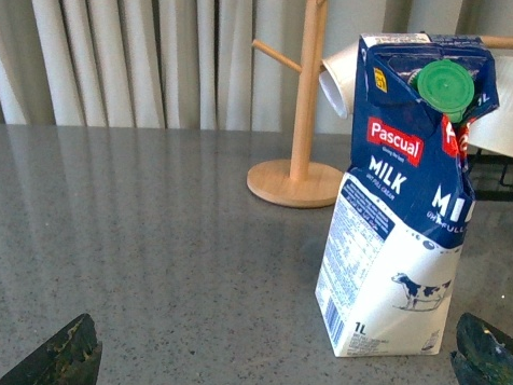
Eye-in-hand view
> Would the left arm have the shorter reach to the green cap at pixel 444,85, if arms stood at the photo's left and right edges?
no
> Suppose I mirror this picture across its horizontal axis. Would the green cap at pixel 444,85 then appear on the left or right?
right
